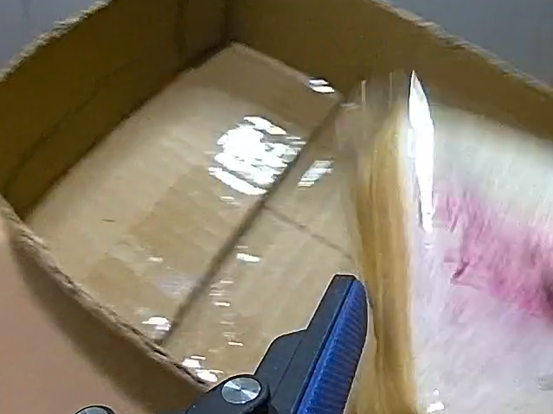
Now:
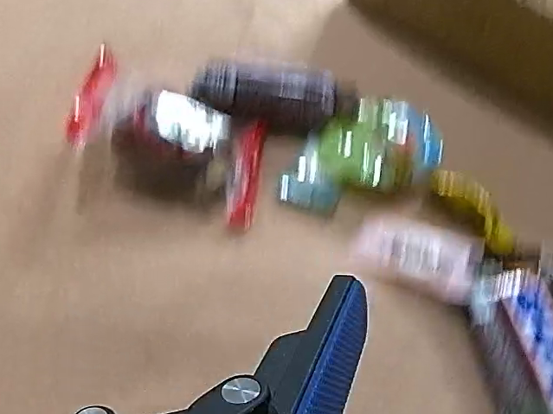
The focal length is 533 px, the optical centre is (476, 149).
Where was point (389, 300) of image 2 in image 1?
out of view
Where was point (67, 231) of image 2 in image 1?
out of view
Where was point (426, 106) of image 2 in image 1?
out of view
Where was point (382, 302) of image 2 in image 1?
out of view
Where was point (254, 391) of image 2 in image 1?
on the gripper
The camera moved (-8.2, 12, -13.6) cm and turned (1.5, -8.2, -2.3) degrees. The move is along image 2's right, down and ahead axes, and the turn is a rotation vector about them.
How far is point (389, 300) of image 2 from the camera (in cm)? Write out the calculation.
Match in image 1: out of view, so can't triangulate
Depth by eye ≈ 18.9 cm
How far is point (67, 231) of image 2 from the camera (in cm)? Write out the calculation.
Match in image 1: out of view, so can't triangulate
Depth by eye ≈ 15.5 cm
